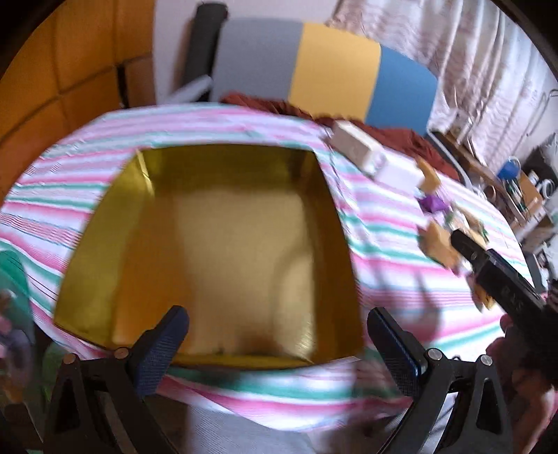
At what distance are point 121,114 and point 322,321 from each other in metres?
0.769

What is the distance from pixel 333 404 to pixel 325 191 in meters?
0.231

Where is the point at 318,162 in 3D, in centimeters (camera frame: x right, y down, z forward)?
(5.5, -10.9, 26.9)

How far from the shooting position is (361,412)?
0.151 metres

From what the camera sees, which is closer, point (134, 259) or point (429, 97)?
point (134, 259)

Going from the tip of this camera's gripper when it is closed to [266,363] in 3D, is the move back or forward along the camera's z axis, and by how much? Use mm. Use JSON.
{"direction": "forward", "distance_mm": 36}

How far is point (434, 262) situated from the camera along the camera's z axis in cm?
27.3

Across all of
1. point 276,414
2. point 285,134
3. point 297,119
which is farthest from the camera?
point 297,119

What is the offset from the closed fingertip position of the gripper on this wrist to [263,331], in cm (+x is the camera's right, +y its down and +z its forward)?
(-1.3, 4.8, 6.1)

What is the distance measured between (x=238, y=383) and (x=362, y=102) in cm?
110.5

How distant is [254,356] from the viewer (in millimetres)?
176

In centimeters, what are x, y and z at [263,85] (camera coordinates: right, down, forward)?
(-6.3, -72.6, 78.3)

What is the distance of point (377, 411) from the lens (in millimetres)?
151

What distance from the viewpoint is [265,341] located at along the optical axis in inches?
7.32

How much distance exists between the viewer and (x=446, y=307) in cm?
22.7

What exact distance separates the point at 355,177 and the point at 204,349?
0.356 metres

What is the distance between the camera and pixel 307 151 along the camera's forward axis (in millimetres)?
289

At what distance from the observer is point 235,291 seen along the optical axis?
211 millimetres

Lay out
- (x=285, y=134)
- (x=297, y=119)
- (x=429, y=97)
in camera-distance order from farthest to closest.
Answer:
(x=429, y=97) > (x=297, y=119) > (x=285, y=134)

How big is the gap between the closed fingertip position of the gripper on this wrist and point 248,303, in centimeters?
8.4

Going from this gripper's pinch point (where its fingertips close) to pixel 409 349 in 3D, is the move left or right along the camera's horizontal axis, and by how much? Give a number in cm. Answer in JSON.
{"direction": "right", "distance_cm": 5.4}

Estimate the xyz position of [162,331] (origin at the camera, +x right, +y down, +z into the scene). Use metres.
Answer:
(-0.050, 0.039, 0.079)

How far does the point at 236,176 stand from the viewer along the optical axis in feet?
1.022

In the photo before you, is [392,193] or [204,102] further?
[204,102]

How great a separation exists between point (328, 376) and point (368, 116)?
107.4 centimetres

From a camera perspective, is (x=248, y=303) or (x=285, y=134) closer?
(x=248, y=303)

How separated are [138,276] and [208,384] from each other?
138mm
